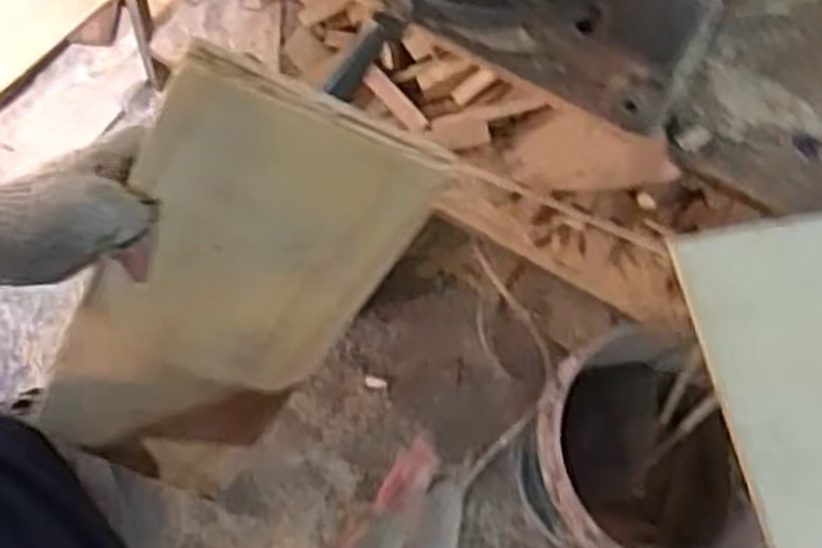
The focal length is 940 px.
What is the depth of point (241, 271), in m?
0.52
